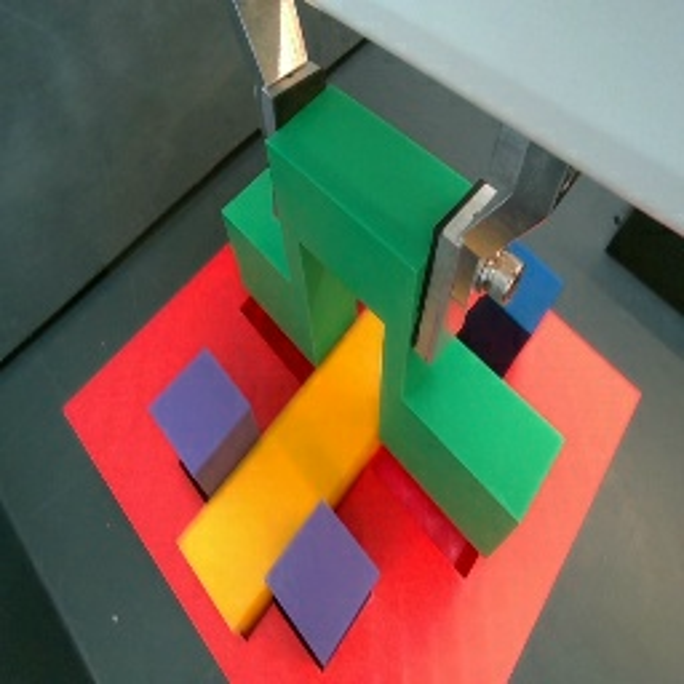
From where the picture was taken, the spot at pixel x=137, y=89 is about 309 millimetres away.
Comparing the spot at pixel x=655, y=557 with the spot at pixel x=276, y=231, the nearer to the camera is the spot at pixel x=276, y=231.
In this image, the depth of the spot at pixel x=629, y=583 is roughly 250 millimetres.
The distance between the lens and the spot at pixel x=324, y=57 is 395 millimetres.
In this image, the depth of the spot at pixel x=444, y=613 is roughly 194 millimetres.
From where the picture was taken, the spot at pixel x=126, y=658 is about 229 millimetres away.
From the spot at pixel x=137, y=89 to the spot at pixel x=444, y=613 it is 329 millimetres.
